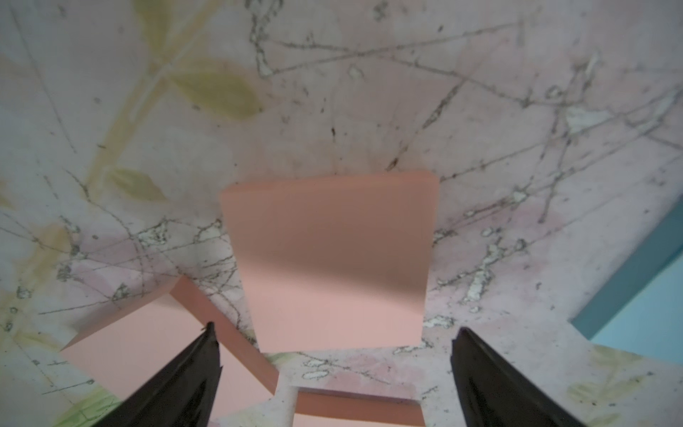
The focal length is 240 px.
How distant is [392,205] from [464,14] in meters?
0.058

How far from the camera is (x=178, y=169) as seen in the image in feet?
0.297

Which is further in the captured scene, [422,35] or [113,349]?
[113,349]

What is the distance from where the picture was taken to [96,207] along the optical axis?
0.318 ft

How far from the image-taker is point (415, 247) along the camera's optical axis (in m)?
0.093

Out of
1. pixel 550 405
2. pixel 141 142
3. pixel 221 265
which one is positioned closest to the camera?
pixel 550 405

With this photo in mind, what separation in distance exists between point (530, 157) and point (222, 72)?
111mm

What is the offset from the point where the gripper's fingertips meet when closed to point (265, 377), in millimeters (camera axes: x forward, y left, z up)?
(31, 38, -33)

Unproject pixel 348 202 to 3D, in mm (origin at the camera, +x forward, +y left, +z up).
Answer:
(86, -4, 2)

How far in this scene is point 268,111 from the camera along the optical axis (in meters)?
0.082

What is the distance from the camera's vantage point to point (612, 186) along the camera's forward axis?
91 millimetres

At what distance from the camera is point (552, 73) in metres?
0.077

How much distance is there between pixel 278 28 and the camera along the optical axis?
73mm

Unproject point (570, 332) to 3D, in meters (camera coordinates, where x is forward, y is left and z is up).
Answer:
(0.122, -0.119, -0.059)

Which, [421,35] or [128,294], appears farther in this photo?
[128,294]

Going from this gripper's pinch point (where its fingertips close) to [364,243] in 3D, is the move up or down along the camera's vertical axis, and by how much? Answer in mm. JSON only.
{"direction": "up", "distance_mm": 37}

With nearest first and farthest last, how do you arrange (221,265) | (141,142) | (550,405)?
(550,405)
(141,142)
(221,265)

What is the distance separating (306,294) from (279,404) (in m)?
0.094

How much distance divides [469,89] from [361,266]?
0.231ft

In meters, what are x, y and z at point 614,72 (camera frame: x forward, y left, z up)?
(0.076, -0.089, 0.041)

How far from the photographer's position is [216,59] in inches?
3.00

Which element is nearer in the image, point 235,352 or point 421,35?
point 421,35

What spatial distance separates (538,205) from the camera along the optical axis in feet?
0.311

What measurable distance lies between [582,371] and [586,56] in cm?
15.4

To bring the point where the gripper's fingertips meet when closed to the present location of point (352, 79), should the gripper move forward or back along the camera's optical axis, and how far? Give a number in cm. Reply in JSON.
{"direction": "back", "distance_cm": 1.7}

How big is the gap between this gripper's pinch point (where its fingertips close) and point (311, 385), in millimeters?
68

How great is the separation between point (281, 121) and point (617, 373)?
21.5 centimetres
